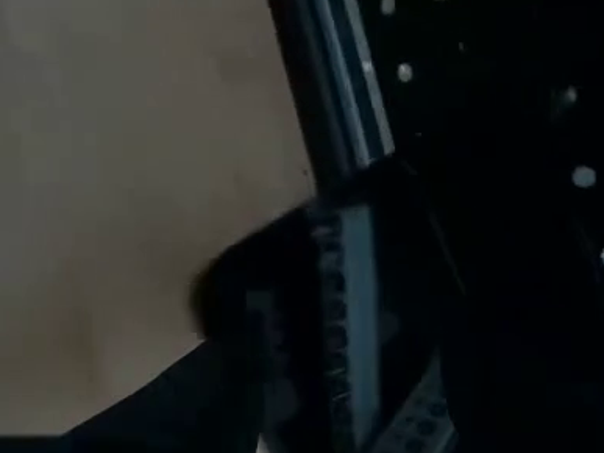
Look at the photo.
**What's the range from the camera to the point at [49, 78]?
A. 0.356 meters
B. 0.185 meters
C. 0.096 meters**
B

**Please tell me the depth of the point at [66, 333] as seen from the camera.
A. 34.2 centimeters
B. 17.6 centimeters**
B

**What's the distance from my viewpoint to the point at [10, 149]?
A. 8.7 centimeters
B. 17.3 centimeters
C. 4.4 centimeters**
B

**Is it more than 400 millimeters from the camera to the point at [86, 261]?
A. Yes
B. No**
B

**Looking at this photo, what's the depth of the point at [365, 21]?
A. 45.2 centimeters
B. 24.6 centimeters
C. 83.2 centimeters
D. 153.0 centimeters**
B

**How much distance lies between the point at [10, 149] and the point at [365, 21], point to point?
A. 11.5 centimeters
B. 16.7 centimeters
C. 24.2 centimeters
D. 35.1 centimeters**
B

